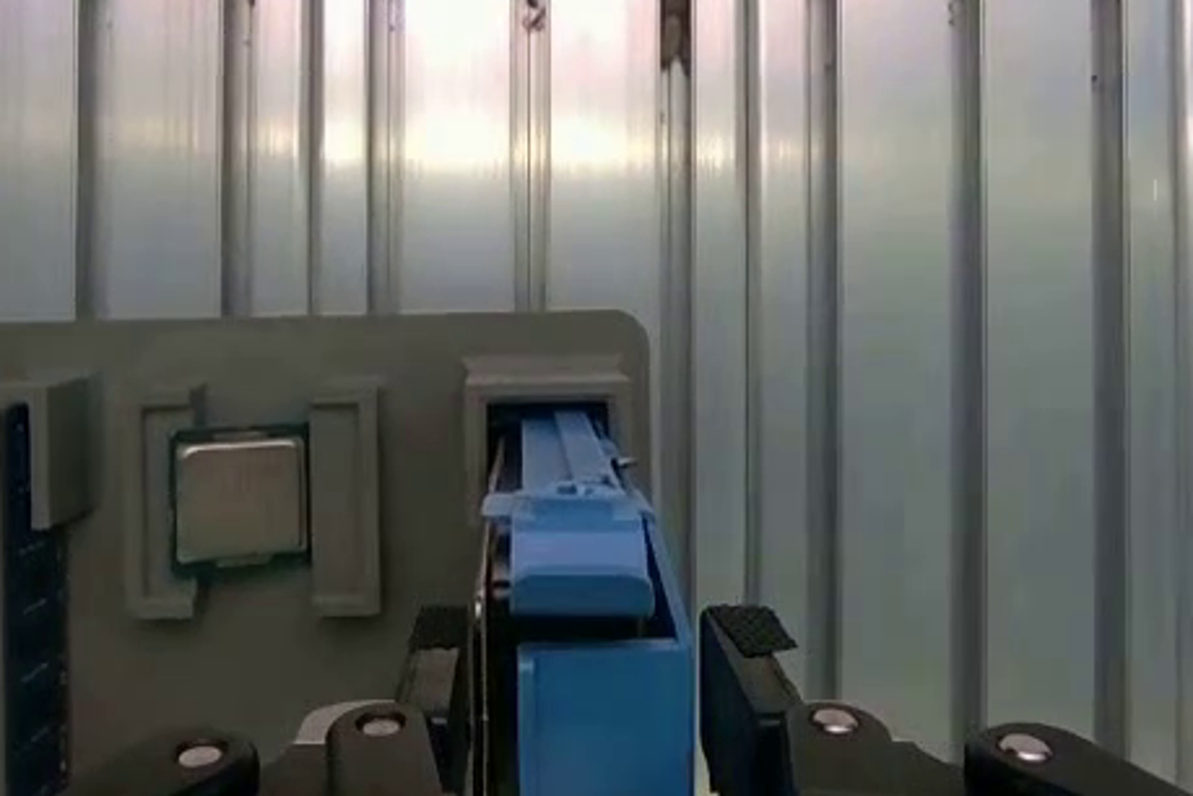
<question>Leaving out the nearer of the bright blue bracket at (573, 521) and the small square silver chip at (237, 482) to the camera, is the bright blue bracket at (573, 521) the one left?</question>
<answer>no</answer>
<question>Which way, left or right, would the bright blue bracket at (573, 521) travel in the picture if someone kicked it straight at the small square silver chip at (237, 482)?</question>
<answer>left</answer>
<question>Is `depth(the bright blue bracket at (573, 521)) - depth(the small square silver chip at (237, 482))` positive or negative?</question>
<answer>negative</answer>
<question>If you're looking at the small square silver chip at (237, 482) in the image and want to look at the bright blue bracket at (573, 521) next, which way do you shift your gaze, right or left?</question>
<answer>right</answer>
